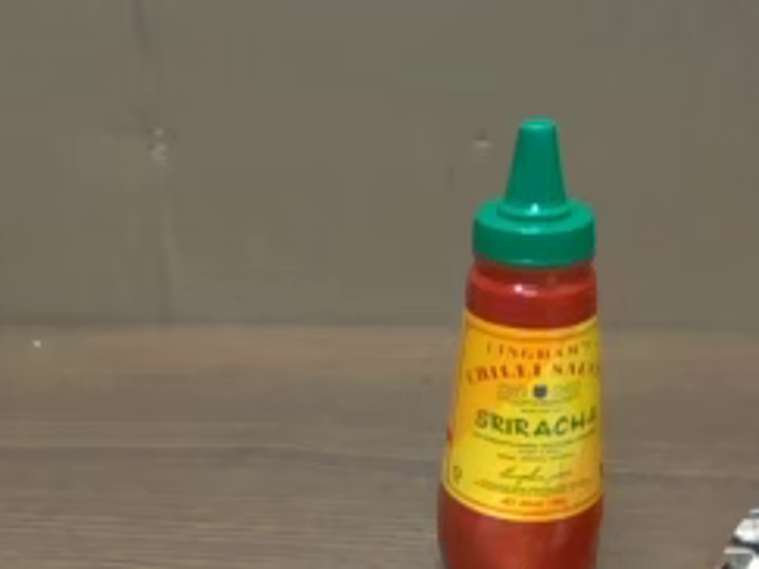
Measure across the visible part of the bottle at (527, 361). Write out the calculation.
True size ≈ 4.7 cm
Endpoints: (460, 353), (596, 371)
Apparent size = √((596 - 460)² + (371 - 353)²) = 137 px
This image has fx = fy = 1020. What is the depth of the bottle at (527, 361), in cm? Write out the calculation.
Distance = focal length × true size / apparent size = 1020 × 4.7 / 137 = 35.0 cm
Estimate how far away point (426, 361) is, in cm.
58.2
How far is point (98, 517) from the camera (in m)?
0.456
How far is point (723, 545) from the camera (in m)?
0.415
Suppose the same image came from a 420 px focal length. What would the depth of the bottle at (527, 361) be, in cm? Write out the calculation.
Distance = focal length × true size / apparent size = 420 × 4.7 / 137 = 14.4 cm
